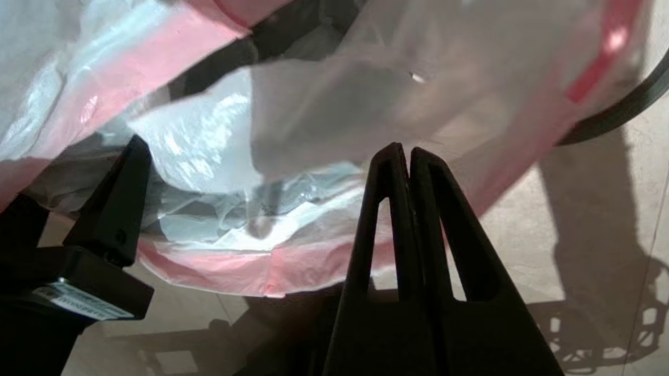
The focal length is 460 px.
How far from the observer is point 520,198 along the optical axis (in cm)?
53.7

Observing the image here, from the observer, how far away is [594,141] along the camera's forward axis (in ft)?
1.57

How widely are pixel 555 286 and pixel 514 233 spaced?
0.388 feet

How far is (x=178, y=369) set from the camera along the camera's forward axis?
82.9cm

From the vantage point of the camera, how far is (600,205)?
0.53 meters

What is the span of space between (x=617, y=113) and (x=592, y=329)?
36.1 centimetres

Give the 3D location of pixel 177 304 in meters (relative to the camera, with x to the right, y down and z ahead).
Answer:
(-0.241, 0.178, 0.727)

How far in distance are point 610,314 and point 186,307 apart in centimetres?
63.3

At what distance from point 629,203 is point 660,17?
0.22 m

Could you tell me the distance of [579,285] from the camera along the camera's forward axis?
1.989ft

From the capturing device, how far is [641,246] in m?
0.55

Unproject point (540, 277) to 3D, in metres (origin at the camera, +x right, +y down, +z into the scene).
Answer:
(0.281, 0.122, 0.605)

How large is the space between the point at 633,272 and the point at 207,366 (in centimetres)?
68.9

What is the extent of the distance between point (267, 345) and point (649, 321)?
1.913 ft

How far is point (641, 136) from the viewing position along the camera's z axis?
0.47m

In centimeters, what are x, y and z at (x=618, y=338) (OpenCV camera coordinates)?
(42.9, 22.9, 65.9)

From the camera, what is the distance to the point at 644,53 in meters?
0.42

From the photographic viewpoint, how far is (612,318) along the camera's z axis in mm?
635
